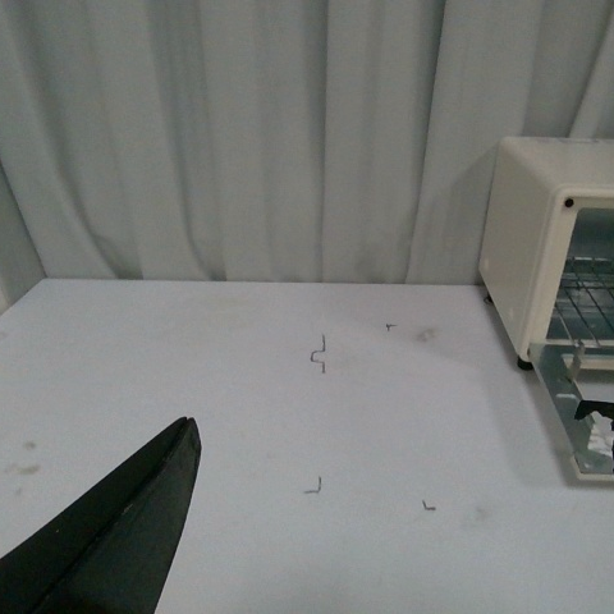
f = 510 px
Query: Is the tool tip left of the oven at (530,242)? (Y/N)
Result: Y.
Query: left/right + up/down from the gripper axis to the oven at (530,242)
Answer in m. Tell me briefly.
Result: Move the gripper 0.161 m right and 0.111 m down.
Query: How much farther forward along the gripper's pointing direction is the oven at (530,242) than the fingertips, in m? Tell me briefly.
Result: I'd say 0.370 m.
